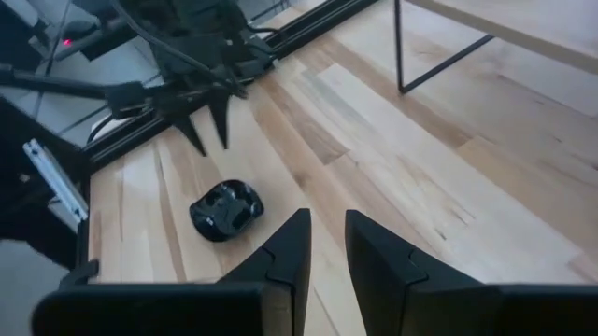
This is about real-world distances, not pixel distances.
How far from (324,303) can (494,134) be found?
27.2 centimetres

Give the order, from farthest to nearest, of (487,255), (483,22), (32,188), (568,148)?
(32,188), (568,148), (487,255), (483,22)

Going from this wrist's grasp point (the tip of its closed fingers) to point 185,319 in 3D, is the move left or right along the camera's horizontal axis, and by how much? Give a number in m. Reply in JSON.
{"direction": "left", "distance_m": 0.024}

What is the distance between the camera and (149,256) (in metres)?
0.41

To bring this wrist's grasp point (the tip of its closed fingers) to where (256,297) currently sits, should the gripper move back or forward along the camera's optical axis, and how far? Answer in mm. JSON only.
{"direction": "back", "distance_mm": 73}

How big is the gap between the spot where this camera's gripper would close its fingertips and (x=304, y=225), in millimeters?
20

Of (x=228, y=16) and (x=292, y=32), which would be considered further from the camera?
(x=292, y=32)

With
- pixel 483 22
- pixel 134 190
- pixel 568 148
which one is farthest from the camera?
pixel 134 190

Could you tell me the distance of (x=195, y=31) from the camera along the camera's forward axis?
0.35m

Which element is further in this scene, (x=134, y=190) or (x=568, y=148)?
(x=134, y=190)

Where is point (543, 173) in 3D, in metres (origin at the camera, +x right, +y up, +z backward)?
(0.251, -0.004, -0.311)

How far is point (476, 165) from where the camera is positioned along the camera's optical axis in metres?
0.34

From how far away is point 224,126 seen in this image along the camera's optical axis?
383mm

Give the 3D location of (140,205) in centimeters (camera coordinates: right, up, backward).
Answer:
(-24.7, -5.7, -47.4)

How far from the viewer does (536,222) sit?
0.29 meters

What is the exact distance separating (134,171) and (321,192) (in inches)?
13.83

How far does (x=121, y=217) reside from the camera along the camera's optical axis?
1.554 ft

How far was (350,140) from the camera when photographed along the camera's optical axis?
0.42 metres

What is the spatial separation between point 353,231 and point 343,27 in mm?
586

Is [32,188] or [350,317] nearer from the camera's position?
[350,317]

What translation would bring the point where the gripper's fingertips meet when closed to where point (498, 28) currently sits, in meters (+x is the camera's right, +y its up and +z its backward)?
(0.154, 0.134, -0.139)

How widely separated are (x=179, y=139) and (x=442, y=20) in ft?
1.63

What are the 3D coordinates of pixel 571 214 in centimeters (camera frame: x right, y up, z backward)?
(25.3, -4.2, -28.1)

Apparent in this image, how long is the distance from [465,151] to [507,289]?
36.1cm

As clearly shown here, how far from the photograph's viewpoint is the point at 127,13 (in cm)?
29.6

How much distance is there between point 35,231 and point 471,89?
76.9 centimetres

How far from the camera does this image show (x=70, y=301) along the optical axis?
36mm
